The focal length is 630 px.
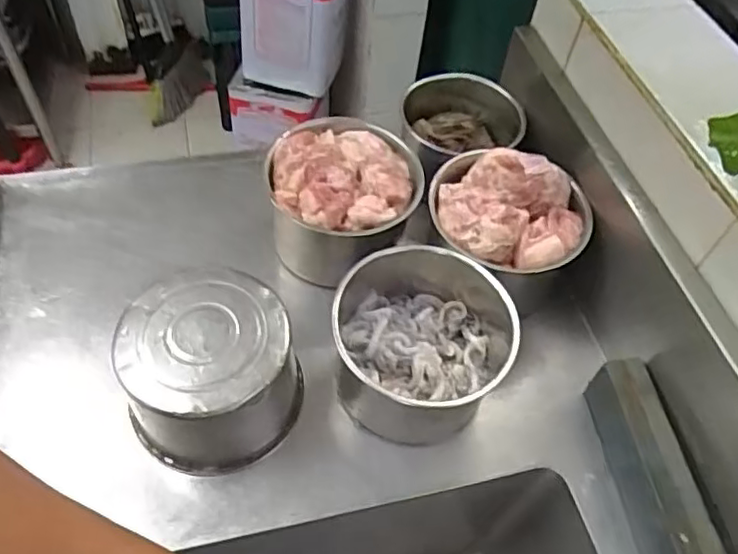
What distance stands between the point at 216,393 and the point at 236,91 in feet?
5.112

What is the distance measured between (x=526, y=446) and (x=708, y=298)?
23.1 centimetres

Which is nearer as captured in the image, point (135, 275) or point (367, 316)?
point (367, 316)

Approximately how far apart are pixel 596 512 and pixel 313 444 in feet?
0.946

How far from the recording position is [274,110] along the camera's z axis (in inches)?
76.49

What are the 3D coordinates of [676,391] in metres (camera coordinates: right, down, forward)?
(0.309, 0.115, 0.634)

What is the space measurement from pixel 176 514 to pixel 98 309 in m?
0.264

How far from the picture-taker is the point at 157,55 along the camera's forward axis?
256.4 centimetres

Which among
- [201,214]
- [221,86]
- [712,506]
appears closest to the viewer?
[712,506]

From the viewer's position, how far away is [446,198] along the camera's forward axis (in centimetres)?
70.8

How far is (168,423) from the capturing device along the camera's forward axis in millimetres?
610

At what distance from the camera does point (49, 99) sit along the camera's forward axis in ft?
8.389

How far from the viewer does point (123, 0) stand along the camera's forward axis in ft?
7.957

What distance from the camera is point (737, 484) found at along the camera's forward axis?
58.1 cm

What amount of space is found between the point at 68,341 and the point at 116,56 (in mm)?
2150

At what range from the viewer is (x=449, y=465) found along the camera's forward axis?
62.6cm

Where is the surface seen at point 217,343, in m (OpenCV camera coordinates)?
(-0.137, 0.060, 0.569)

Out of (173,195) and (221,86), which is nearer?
(173,195)

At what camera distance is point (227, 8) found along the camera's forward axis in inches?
83.69

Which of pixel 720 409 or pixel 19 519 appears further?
pixel 720 409

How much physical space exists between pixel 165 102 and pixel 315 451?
84.51 inches

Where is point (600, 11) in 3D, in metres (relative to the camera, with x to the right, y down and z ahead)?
(0.275, -0.316, 0.750)

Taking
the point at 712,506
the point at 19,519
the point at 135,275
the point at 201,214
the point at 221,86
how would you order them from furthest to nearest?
the point at 221,86, the point at 201,214, the point at 135,275, the point at 712,506, the point at 19,519
